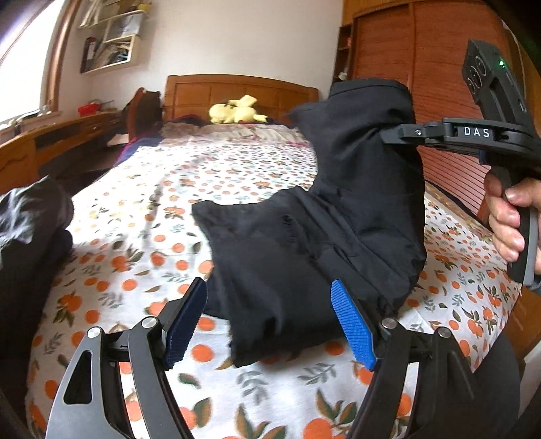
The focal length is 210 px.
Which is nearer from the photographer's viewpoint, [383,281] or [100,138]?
[383,281]

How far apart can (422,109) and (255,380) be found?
141.0cm

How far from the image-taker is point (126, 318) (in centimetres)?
16.8

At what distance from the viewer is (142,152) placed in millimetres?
829

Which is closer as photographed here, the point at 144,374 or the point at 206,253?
the point at 144,374

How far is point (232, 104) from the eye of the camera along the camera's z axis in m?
1.546

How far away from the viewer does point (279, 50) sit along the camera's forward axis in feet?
4.936

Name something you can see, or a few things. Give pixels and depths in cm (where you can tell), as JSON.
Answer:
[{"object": "headboard", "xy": [236, 89], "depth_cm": 158.2}, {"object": "black garment", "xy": [304, 236]}, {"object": "bed", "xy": [135, 209], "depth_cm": 36.6}]

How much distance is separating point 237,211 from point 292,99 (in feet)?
6.097

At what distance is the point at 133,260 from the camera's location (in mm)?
250

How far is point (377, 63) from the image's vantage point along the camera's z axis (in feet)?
3.532

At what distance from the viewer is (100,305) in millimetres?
169

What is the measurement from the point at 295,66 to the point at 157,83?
135.2 cm

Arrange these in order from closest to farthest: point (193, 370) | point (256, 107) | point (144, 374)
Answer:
point (144, 374), point (193, 370), point (256, 107)

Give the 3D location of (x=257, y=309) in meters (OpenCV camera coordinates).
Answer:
(-0.010, 0.067, 0.160)

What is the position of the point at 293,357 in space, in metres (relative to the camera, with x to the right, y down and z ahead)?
(0.022, 0.122, 0.166)

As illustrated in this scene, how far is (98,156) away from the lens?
3.130 ft

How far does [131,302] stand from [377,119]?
1.051 feet
